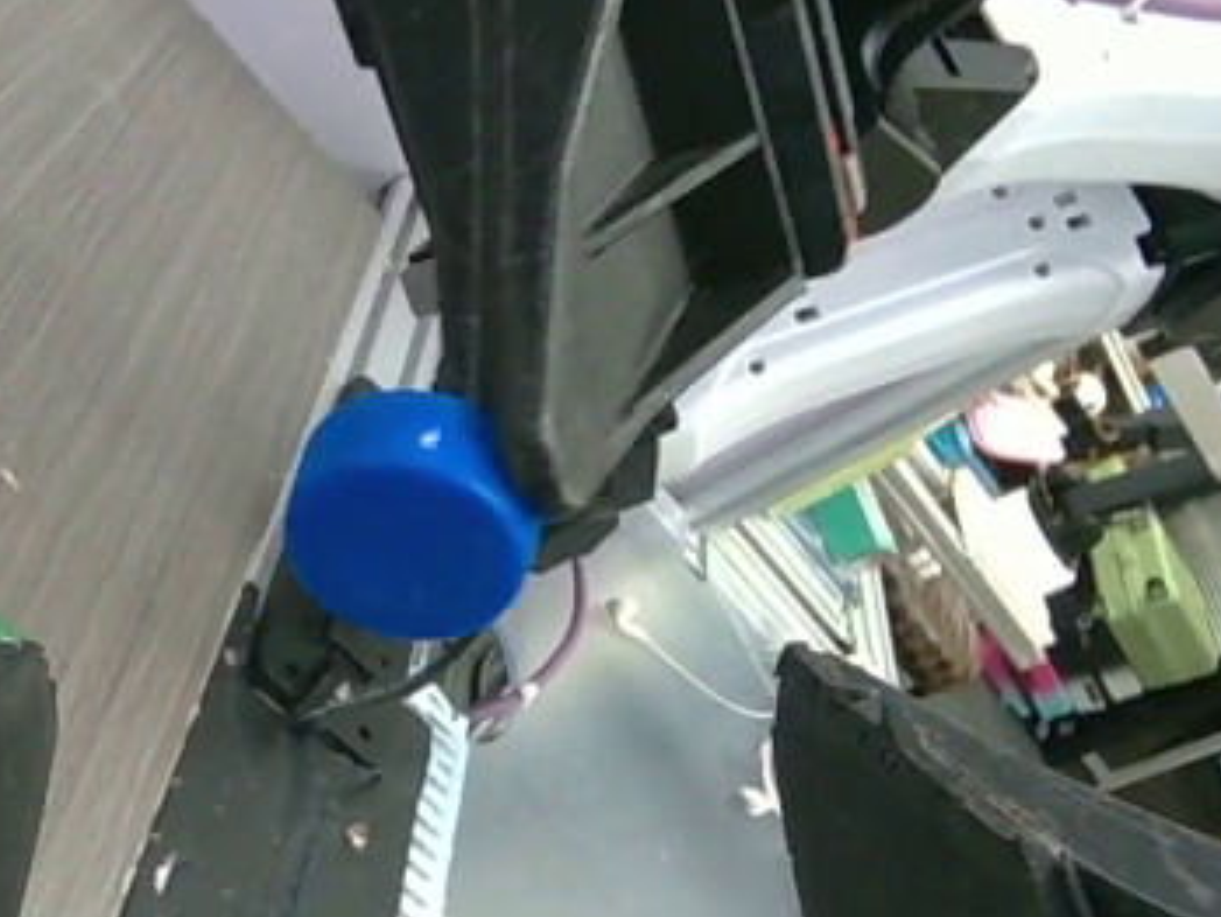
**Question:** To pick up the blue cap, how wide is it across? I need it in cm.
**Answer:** Approx. 2.9 cm

